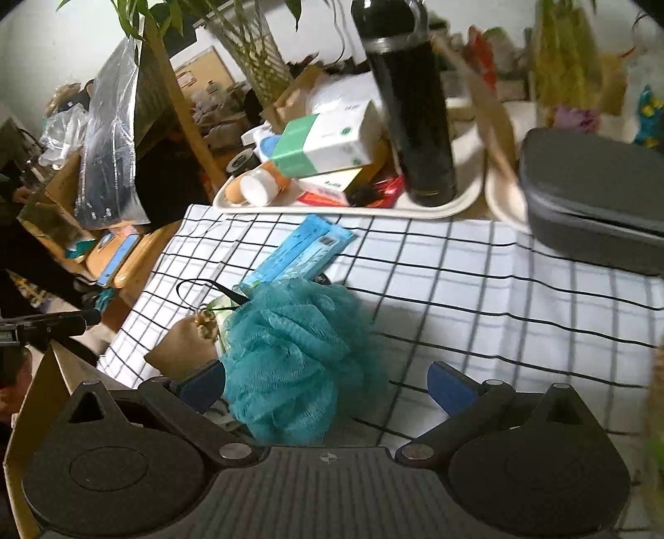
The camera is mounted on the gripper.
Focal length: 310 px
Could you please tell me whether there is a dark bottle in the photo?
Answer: Yes, there is.
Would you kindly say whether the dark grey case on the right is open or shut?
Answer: The dark grey case is shut.
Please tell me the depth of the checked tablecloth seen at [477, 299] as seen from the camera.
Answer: Roughly 0.259 meters
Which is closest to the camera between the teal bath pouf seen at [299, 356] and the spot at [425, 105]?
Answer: The teal bath pouf seen at [299, 356]
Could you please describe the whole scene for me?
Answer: A cluttered table is covered with a white cloth with dark grid lines, and a teal mesh bath pouf sits near a blue packet in front of a black gripper. Behind them are a pale tray of small boxes and containers, a dark bottle, and a dark grey case. Plant stems in a glass vase and assorted household items fill the background.
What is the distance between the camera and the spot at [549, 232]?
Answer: Roughly 0.217 meters
